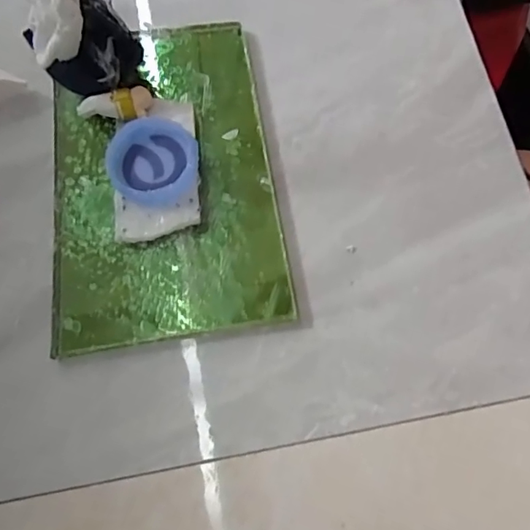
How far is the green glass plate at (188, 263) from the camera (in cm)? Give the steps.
Edge pixels: (172, 28), (172, 338)
Physical span ≈ 9.6 cm
Span in pixels = 338 - 28 = 310 px
Focal length ≈ 490 px
Distance = focal length * physical span / span in pixels = 490 * 9.6 / 310 = 15.2 cm
